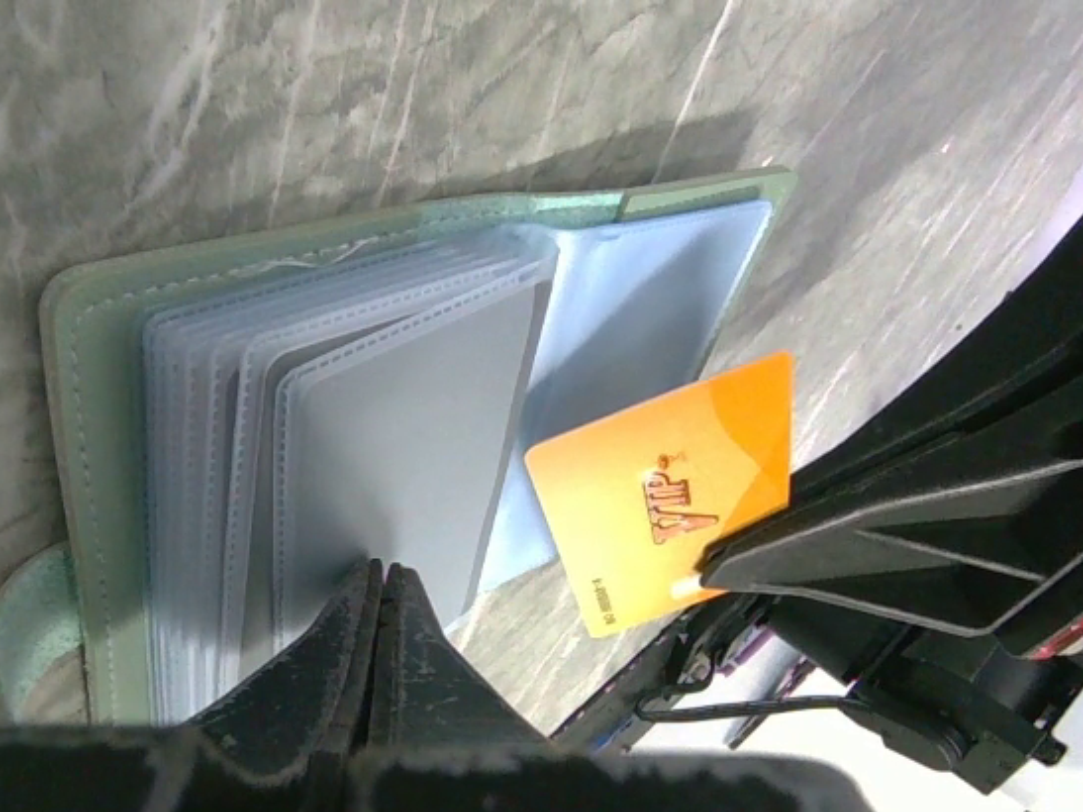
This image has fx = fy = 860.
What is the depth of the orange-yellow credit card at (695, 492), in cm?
18.8
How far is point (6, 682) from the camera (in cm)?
12.4
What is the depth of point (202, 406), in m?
0.107
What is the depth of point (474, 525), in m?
0.172
